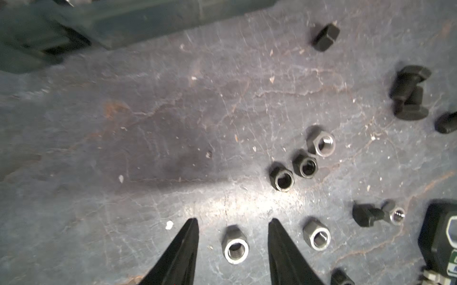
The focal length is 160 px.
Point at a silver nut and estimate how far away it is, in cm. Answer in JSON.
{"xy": [316, 233], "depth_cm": 16.4}
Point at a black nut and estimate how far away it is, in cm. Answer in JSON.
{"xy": [322, 42], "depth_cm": 15.0}
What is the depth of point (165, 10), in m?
0.108
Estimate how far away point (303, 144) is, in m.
0.170
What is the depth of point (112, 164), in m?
0.141
